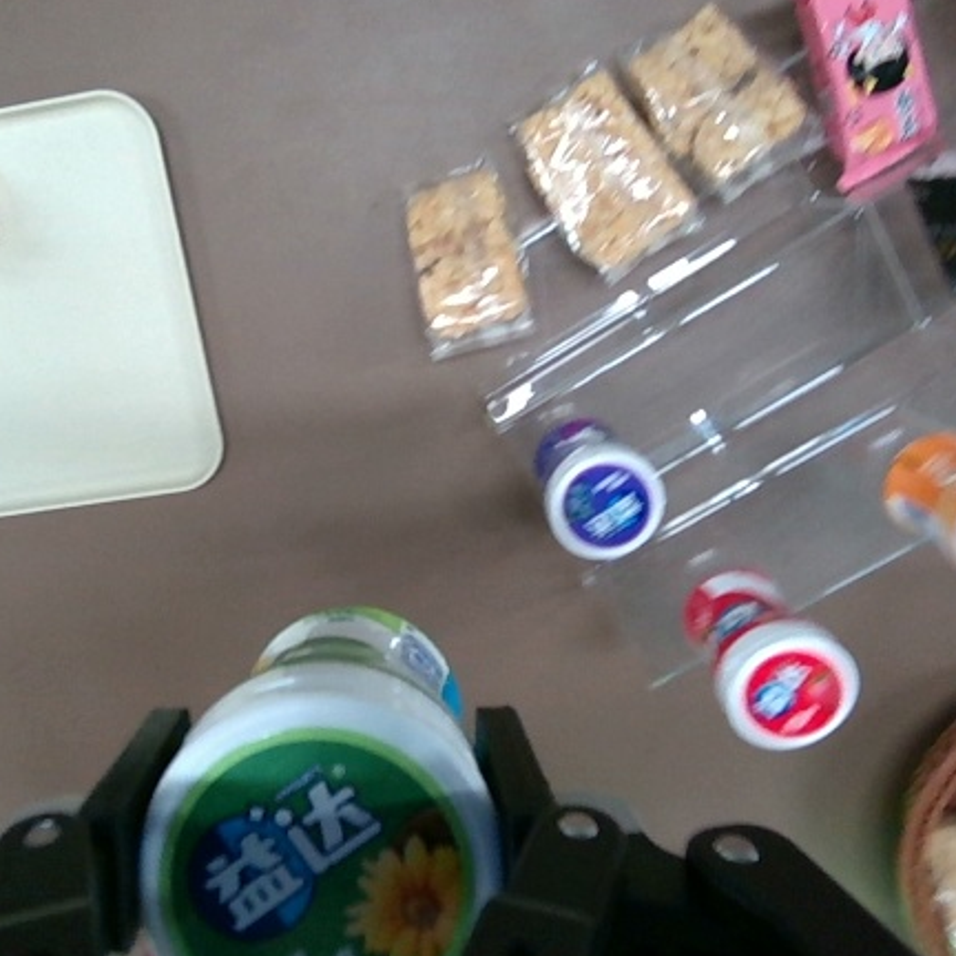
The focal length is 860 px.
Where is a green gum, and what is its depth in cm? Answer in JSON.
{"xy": [324, 802], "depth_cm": 11.9}
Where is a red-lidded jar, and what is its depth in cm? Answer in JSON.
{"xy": [773, 682], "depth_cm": 37.0}
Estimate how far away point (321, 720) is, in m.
0.120
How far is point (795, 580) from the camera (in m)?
0.598
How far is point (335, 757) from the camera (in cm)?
12.0
